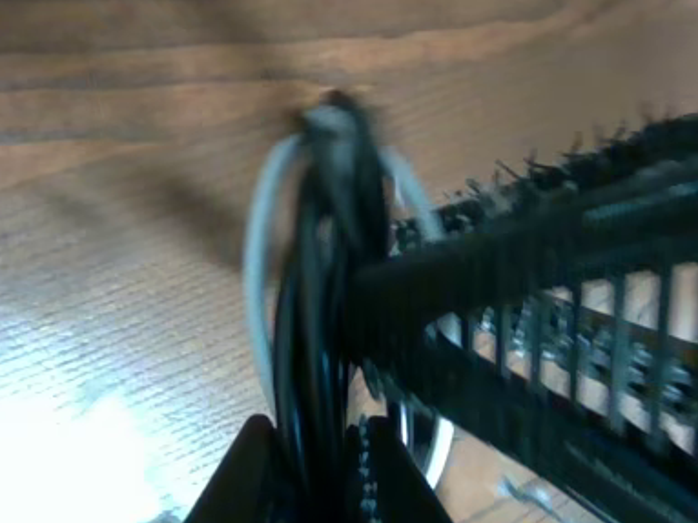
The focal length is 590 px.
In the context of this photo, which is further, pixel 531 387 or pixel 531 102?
pixel 531 102

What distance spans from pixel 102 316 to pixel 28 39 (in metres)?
0.101

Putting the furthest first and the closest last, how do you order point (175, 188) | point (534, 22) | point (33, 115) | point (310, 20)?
point (534, 22), point (310, 20), point (175, 188), point (33, 115)

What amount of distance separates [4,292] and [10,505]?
7.8 centimetres

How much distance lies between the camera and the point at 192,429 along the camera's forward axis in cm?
24.3

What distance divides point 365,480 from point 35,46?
0.192 metres

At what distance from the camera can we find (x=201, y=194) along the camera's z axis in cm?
23.3

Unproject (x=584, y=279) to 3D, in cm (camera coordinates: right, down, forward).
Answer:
(2.7, 0.2, 7.1)

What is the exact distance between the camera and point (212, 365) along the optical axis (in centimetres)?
24.5

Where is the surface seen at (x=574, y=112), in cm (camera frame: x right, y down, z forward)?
(13.0, -8.7, 34.6)

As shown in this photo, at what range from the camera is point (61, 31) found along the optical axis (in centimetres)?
19.9

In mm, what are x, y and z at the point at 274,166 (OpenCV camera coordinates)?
(-32, -40, 248)

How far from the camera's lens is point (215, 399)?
0.248m

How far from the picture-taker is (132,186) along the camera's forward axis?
0.218m

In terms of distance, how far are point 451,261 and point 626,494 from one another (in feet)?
0.116

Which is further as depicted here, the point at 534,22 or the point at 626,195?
the point at 534,22

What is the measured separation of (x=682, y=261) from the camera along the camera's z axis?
6.3 centimetres

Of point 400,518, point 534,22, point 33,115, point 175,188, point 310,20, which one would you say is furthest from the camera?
point 534,22

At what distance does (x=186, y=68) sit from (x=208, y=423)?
14.4cm

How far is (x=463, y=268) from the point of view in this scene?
80 mm

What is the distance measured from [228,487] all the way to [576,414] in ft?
0.152

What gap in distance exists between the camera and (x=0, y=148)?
0.193 metres

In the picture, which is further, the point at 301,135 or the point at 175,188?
the point at 301,135
